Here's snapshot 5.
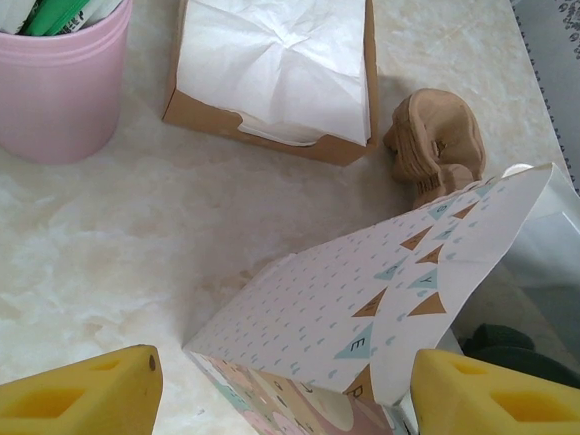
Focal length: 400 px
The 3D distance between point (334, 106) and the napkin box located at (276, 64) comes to 0.070 meters.
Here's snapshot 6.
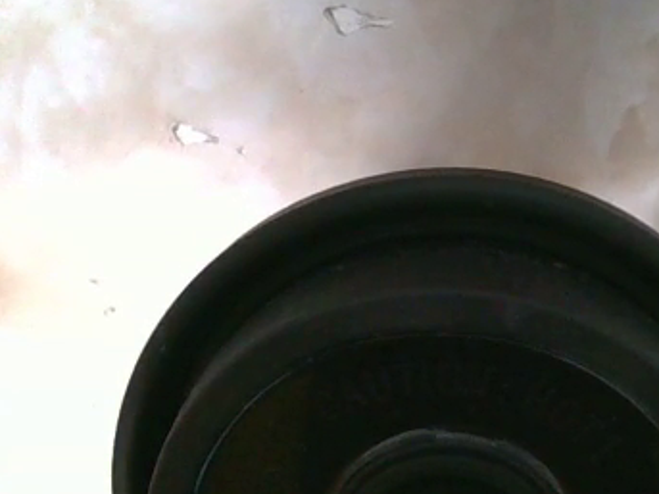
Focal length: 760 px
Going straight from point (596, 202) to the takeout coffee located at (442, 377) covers 0.029 meters.
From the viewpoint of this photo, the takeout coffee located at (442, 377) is 0.078 meters away.
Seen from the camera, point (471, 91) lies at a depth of 0.189 meters.
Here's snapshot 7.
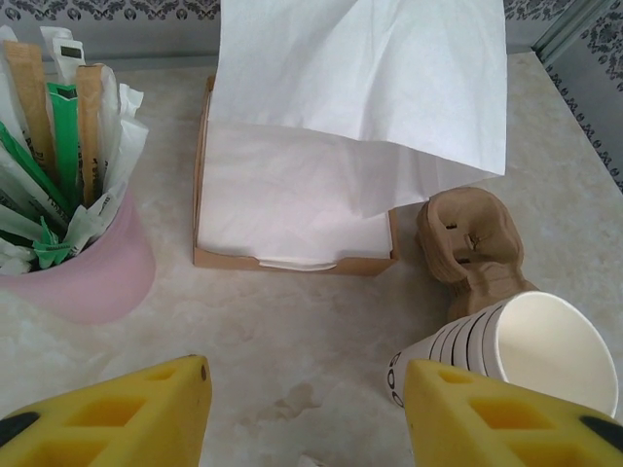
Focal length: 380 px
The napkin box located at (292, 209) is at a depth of 0.397 meters.
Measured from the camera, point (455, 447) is 0.065 meters away.
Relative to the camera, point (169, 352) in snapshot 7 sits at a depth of 0.363 meters.
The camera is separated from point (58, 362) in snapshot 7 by 0.339 meters.
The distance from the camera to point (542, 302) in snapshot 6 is 0.075 meters.
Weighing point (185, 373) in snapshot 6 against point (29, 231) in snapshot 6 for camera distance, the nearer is point (185, 373) in snapshot 6.
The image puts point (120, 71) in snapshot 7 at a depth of 0.475 meters.
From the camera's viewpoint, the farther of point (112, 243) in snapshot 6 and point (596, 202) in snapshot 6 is point (112, 243) in snapshot 6.
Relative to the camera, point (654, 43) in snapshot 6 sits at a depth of 0.176 meters.
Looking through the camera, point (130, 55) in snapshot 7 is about 0.496 meters away.
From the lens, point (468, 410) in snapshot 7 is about 0.066 meters away.
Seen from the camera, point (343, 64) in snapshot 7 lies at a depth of 0.200 meters.
